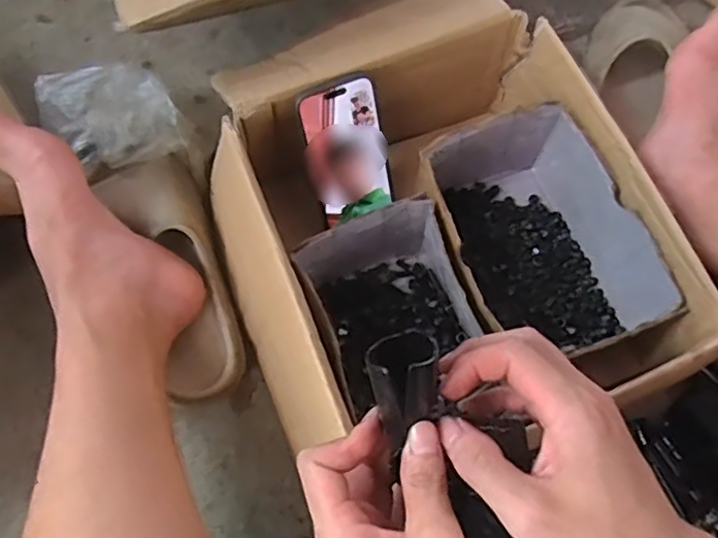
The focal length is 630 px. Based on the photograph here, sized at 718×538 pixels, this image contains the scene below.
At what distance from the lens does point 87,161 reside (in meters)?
0.604

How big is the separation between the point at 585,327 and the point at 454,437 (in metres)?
0.292

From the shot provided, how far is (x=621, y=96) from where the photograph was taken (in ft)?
2.093

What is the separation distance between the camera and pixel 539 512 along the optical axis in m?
0.286

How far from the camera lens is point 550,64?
564mm

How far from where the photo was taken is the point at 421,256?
60.2cm

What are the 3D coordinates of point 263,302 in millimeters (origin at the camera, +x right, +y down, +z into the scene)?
(-76, 27, 501)

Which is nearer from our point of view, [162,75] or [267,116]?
[267,116]

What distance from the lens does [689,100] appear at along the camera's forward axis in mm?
557

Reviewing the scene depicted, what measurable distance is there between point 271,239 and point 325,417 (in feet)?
0.443

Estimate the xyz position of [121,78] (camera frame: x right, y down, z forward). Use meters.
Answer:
(-0.224, -0.179, 0.592)

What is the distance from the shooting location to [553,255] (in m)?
0.605

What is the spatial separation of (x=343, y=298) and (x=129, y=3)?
314mm

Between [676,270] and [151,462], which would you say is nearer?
[151,462]

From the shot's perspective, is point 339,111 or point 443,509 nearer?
point 443,509

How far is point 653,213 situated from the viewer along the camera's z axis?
1.653 ft

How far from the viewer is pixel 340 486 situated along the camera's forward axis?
317mm

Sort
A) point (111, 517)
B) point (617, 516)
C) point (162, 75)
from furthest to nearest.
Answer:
1. point (162, 75)
2. point (111, 517)
3. point (617, 516)

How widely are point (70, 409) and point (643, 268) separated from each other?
455 millimetres

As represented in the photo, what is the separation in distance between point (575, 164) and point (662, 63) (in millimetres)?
156

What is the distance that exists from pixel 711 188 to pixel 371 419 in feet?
1.216

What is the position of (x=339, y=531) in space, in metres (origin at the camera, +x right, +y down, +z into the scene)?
(-0.009, 0.125, 0.302)

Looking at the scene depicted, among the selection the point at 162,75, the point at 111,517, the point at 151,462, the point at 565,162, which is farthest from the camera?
the point at 162,75
